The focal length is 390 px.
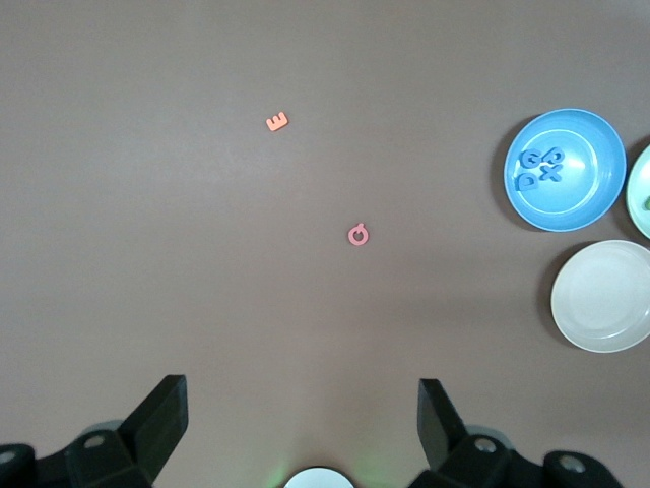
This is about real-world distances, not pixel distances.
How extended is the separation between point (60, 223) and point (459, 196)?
69.7 cm

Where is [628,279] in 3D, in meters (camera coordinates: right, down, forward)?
(0.522, 0.054, 0.679)

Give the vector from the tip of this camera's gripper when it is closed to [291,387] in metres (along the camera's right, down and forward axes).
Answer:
(-0.056, 0.194, 0.557)

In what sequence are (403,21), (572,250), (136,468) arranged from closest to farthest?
1. (136,468)
2. (403,21)
3. (572,250)

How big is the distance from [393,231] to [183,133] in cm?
39.4

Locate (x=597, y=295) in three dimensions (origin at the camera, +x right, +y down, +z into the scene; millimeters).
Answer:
(472, 82, 684)

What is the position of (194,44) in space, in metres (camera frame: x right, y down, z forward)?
(-0.220, -0.336, 0.644)

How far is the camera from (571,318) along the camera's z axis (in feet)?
2.250

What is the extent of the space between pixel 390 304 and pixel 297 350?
0.187m

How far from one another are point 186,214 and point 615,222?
2.439 ft

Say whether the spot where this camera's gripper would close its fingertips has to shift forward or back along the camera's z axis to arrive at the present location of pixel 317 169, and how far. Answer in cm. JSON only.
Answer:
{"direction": "forward", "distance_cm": 50.4}

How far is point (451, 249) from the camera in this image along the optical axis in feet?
2.244

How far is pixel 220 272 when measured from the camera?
0.695 meters

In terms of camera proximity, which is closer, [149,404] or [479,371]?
[149,404]

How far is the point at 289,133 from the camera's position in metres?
0.661

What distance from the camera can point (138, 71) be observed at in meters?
0.651

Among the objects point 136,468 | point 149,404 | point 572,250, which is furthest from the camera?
point 572,250

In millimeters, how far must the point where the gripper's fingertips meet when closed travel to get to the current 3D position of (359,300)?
538

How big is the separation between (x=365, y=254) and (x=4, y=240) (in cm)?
63.9

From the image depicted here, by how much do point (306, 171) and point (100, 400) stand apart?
57.1cm

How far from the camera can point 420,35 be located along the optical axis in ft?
2.092

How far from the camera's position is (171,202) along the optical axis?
0.679 metres

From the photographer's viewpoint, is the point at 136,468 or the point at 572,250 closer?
the point at 136,468

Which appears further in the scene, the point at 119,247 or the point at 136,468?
the point at 119,247

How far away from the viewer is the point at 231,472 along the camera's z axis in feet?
2.446

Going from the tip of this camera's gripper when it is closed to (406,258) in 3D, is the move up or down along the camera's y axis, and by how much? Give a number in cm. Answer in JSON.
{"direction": "up", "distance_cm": 4.4}

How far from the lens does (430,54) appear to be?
641 millimetres
